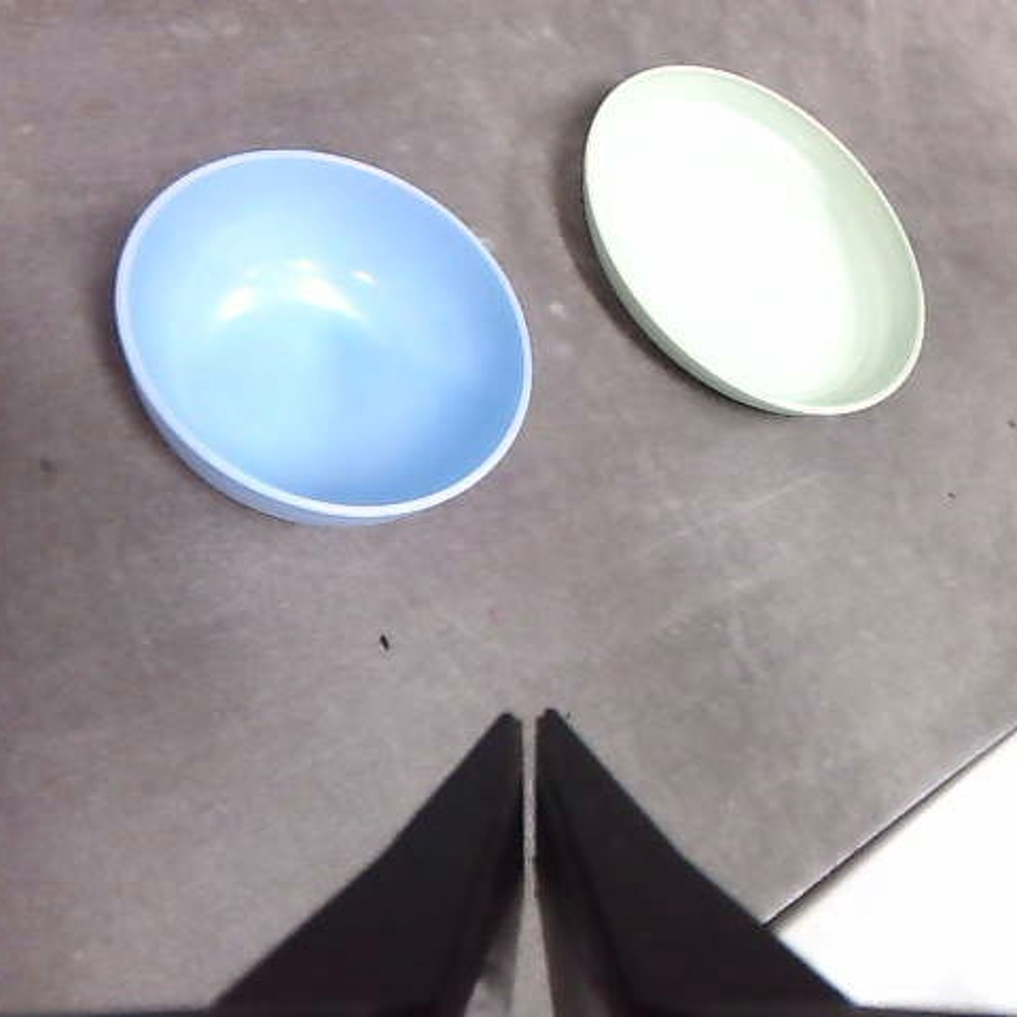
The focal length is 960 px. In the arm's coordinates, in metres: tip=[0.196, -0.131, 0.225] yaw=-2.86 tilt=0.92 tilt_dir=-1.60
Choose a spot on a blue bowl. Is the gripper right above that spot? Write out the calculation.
Blue bowl: pixel (325, 337)
Where the gripper would land: (276, 916)
Gap right in the picture ~ -0.010 m, ignoring height (the point only appears right of the landing spot because of the viewpoint)
Gap up in the picture ~ 0.198 m
Picture right, in the arm's axes = (cos(yaw), sin(yaw)) = (cos(-2.86), sin(-2.86)) = (-0.961, -0.278)
Picture up, in the arm's axes = (-sin(yaw), cos(yaw)) = (0.278, -0.961)
Move = gap right * picture right + gap up * picture up = -0.010 * (-0.961, -0.278) + 0.198 * (0.278, -0.961) = (0.065, -0.187) m
Goal = tip + move = (0.196, -0.131) + (0.065, -0.187) = (0.261, -0.318) m
Distance to move = sqrt(0.065**2 + (-0.187)**2) = 0.198 m
Lined up (within 0.02 m)? 0.198 >= 0.02, so no
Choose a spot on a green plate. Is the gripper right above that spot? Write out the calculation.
Green plate: pixel (757, 253)
Where the gripper would land: (276, 916)
Gap right in the picture ~ 0.205 m
Gap up in the picture ~ 0.326 m
Picture right, in the arm's axes = (cos(yaw), sin(yaw)) = (cos(-2.86), sin(-2.86)) = (-0.961, -0.278)
Picture up, in the arm's axes = (-sin(yaw), cos(yaw)) = (0.278, -0.961)
Move = gap right * picture right + gap up * picture up = 0.205 * (-0.961, -0.278) + 0.326 * (0.278, -0.961) = (-0.106, -0.370) m
Goal = tip + move = (0.196, -0.131) + (-0.106, -0.370) = (0.090, -0.501) m
Distance to move = sqrt((-0.106)**2 + (-0.370)**2) = 0.385 m
Lined up (within 0.02 m)? 0.385 >= 0.02, so no
